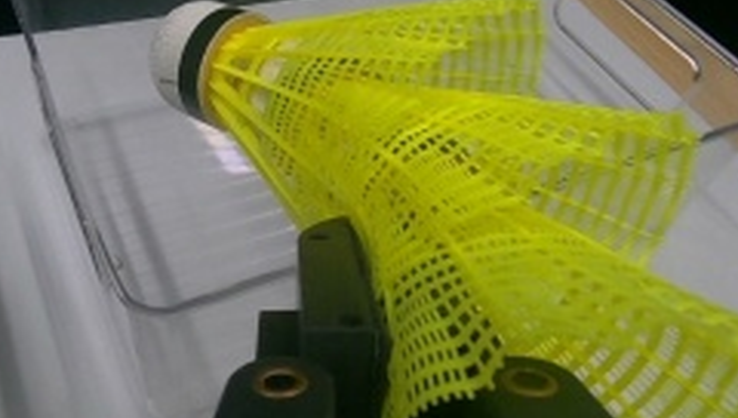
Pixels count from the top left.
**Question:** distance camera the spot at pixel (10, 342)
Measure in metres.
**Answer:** 0.223 metres

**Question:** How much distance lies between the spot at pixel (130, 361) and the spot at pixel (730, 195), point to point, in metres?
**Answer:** 0.301 metres

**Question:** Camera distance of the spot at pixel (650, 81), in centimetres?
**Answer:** 40.1 centimetres

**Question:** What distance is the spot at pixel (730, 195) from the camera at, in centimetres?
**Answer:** 35.6 centimetres

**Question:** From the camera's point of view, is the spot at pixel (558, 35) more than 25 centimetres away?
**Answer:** Yes

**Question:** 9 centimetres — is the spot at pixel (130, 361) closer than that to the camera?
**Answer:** No

